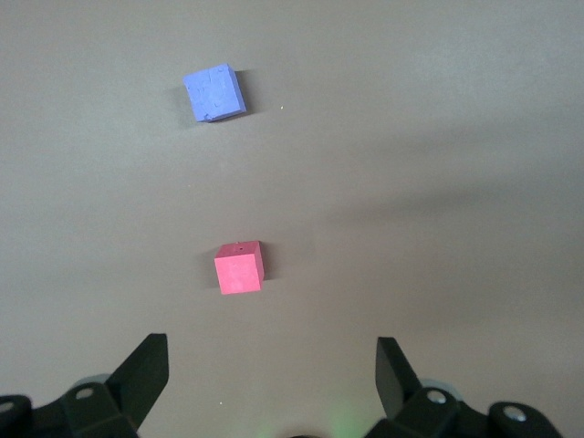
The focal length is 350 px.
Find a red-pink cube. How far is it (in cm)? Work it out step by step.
Position in the image: (238, 260)
Endpoints: (235, 243), (243, 292)
Size in the image = sqrt((243 - 235)^2 + (292 - 243)^2) = 50 px
True size ≈ 7.8 cm
Distance from the camera = focal length * true size / size in the image = 350 * 7.8 / 50 = 54.6 cm
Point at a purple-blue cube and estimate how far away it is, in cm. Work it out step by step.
Position in the image: (213, 90)
Endpoints: (207, 69), (221, 117)
Size in the image = sqrt((221 - 207)^2 + (117 - 69)^2) = 50 px
True size ≈ 6.2 cm
Distance from the camera = focal length * true size / size in the image = 350 * 6.2 / 50 = 43.4 cm
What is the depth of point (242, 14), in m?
0.48
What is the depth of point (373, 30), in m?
0.49
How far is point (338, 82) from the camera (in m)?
0.51
